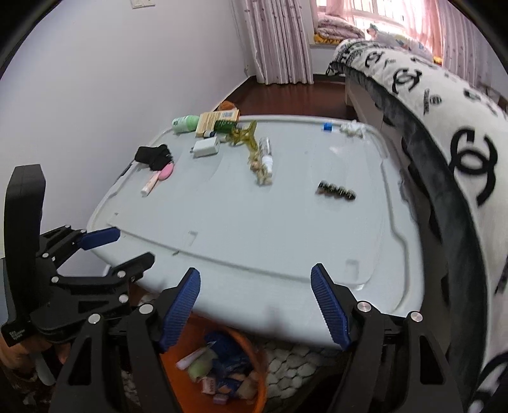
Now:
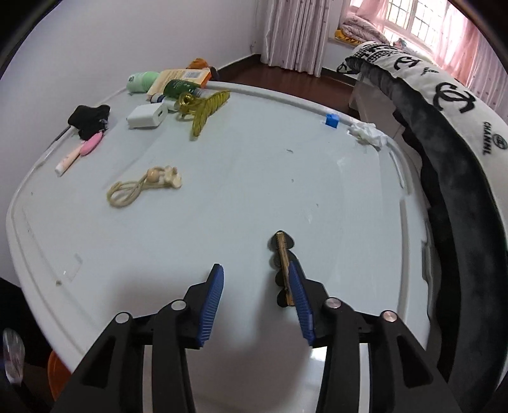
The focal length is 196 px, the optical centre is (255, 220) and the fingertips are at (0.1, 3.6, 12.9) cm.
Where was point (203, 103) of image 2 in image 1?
[248, 132]
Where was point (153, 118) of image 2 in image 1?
[215, 147]
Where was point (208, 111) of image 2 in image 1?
[252, 137]
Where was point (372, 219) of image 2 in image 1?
[362, 177]
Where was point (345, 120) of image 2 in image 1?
[336, 123]
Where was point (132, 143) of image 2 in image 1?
[201, 166]
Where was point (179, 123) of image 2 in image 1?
[232, 148]
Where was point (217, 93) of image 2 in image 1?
[251, 124]
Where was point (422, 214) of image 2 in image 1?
[396, 168]
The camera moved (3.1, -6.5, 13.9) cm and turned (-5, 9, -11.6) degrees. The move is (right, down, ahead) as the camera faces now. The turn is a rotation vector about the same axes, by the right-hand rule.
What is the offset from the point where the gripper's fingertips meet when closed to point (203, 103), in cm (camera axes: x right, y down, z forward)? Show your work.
Match in image 1: (248, 132)
Lens distortion: too large to triangulate
Estimated depth ~ 21.6 cm
Right of the camera ~ -6.8 cm
Down from the camera ~ -15.4 cm
From the fingertips = (right, down, depth) - fingertips = (-6.8, -15.4, 21.6) - (0.1, 3.6, 12.9) = (-6.9, -19.0, 8.7) cm
Is that point where the fingertips would close? no
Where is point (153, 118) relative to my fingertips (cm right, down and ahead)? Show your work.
Match in image 1: (215, 147)
Lens distortion: too large to triangulate
Estimated depth ~ 21.6 cm
Right of the camera ~ -14.2 cm
Down from the camera ~ -14.1 cm
From the fingertips = (right, down, depth) - fingertips = (-14.2, -14.1, 21.6) - (0.1, 3.6, 12.9) = (-14.3, -17.7, 8.7) cm
Is that point where the fingertips would close? no
